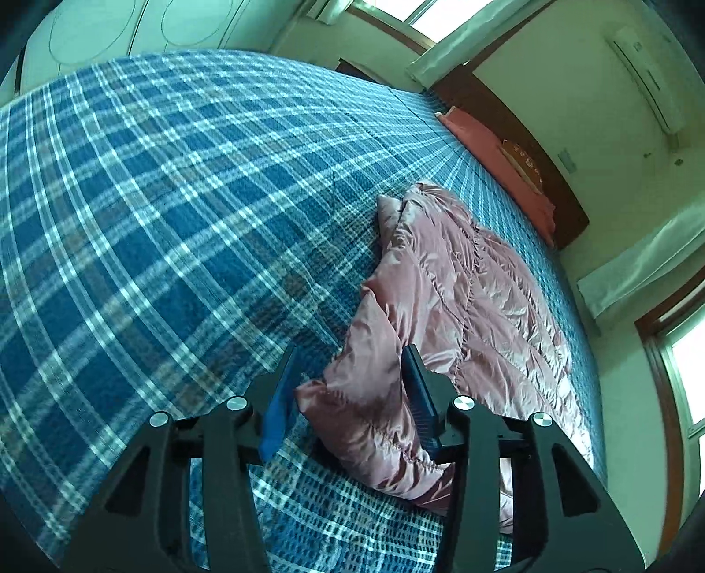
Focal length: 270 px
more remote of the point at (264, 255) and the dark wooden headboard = The dark wooden headboard.
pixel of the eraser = Eraser not visible.
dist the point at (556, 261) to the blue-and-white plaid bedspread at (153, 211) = 69 in.
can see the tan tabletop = False.
